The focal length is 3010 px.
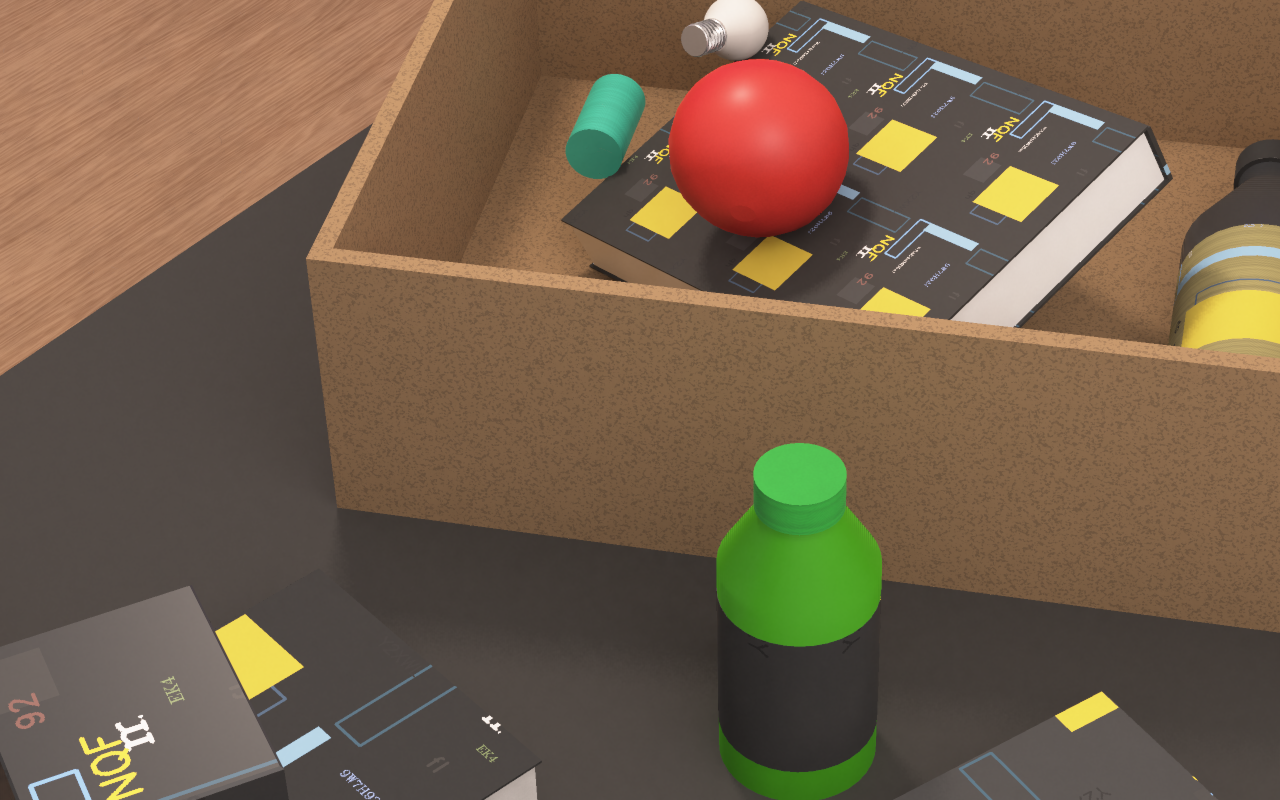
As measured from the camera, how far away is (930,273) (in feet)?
3.634

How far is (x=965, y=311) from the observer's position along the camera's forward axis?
1.092 m

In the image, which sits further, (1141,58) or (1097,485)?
(1141,58)

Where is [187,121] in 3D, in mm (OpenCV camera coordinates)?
(-375, -231, 2489)

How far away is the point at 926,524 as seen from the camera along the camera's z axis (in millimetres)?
1087

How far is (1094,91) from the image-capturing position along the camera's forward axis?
1301 millimetres

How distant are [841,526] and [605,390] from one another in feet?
0.457

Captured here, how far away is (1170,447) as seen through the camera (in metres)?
1.039

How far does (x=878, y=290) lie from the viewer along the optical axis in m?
1.114

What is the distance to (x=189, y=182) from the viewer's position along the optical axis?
2.424 metres

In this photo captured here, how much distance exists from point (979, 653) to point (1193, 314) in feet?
0.524

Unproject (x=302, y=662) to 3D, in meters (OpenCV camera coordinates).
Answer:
(-0.117, 0.091, 1.047)

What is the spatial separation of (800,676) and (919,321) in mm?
134

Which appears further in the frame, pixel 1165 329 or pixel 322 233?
pixel 1165 329

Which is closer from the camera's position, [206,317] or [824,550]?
[824,550]

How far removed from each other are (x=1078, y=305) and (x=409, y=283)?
304 mm

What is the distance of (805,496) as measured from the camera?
958 millimetres
